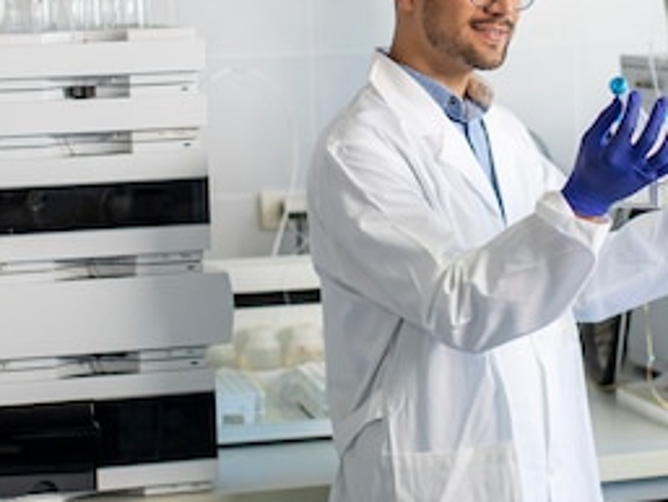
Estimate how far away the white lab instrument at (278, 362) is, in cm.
291.0
